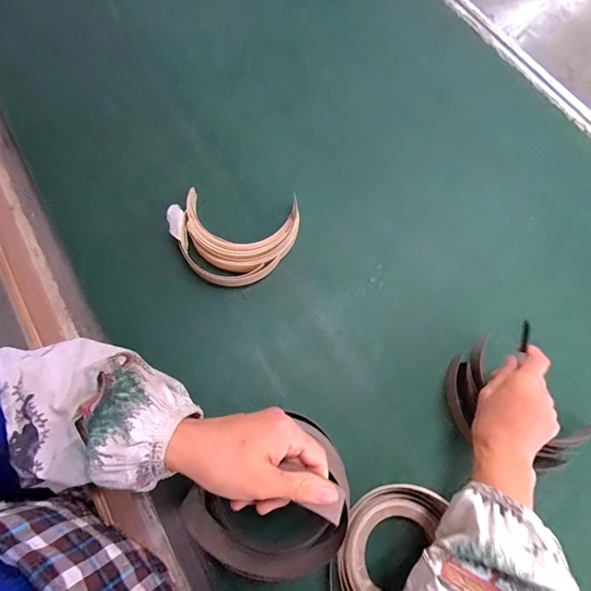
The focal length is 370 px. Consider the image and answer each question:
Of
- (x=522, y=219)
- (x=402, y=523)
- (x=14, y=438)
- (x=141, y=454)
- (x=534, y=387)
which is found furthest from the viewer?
(x=522, y=219)

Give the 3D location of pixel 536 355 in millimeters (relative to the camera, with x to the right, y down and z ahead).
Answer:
(250, 63, 385)

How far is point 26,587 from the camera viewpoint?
0.204 meters

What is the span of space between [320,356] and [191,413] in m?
0.216

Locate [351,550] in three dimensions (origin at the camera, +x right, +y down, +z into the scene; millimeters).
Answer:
(57, 259, 376)

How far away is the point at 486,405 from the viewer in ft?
1.266

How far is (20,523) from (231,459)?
0.132 meters

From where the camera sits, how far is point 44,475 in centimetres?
27.6

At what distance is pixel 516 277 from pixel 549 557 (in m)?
0.347

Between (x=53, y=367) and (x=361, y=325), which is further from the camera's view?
(x=361, y=325)

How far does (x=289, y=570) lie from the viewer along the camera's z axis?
1.188 ft

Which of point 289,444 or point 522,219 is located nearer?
point 289,444

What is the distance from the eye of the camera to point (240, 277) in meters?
0.493

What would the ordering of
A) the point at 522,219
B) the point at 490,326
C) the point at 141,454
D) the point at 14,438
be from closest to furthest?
the point at 141,454 → the point at 14,438 → the point at 490,326 → the point at 522,219

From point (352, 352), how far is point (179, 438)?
0.272 meters

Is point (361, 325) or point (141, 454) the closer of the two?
point (141, 454)

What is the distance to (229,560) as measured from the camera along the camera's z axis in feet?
1.228

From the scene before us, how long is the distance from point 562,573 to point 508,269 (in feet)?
1.186

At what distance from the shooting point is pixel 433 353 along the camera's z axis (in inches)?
19.05

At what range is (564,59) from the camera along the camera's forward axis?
2.025 m

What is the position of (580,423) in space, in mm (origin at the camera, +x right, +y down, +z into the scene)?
(341, 154, 444)

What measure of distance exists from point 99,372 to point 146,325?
0.685 ft

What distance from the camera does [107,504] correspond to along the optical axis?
35.5 cm
